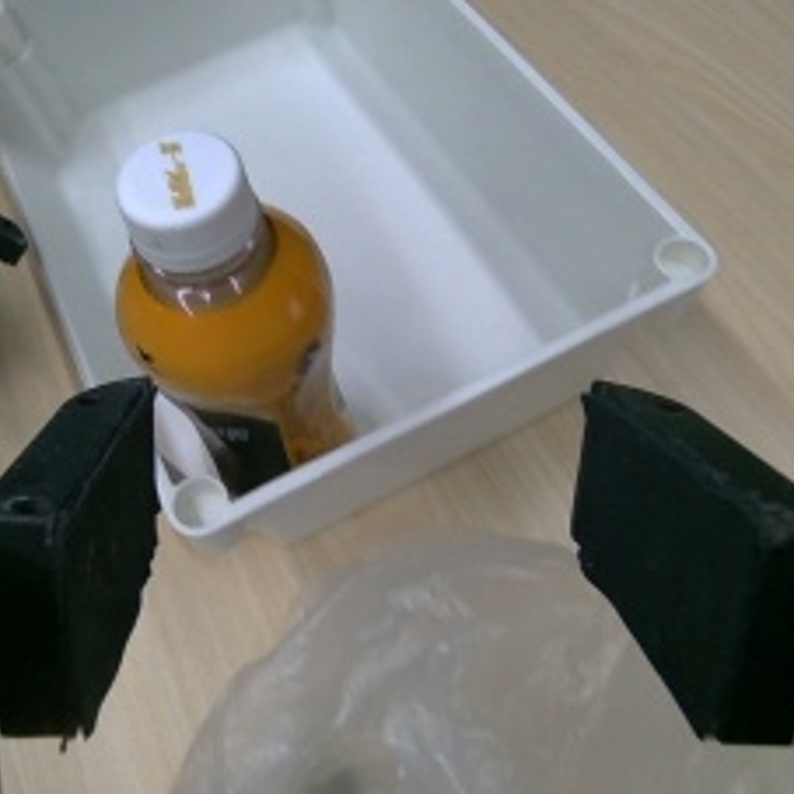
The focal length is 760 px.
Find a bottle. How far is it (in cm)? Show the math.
Position in the image: (225, 302)
Edges: (129, 351), (320, 256)
Size in pixels = √((320 − 129)² + (351 − 256)²) = 213 px
True size ≈ 5.6 cm
Depth = focal length × true size ÷ size in pixels = 760 × 5.6 ÷ 213 = 20.0 cm
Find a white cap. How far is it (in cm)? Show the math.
Position in the image: (187, 201)
Edges: (157, 138), (214, 262)
Size in pixels = √((214 − 157)² + (262 − 138)²) = 136 px
True size ≈ 3.1 cm
Depth = focal length × true size ÷ size in pixels = 760 × 3.1 ÷ 136 = 17.3 cm
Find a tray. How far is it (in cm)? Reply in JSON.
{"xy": [508, 246], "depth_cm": 34.7}
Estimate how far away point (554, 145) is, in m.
0.292
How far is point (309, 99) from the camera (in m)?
0.414
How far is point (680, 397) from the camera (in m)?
0.308
